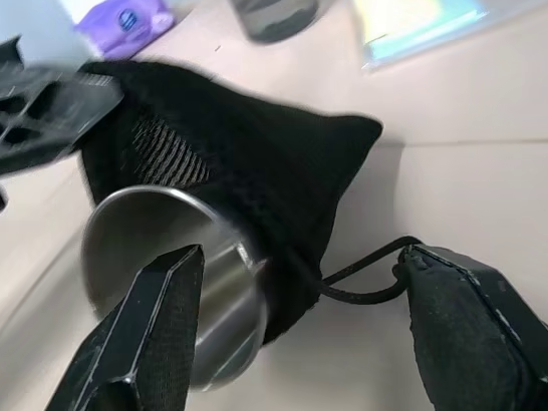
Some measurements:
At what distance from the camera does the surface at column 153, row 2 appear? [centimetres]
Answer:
Close to 55.0 centimetres.
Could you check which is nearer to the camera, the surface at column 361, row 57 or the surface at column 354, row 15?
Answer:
The surface at column 361, row 57, by the look of it.
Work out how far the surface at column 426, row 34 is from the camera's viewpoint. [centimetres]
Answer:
27.9 centimetres.
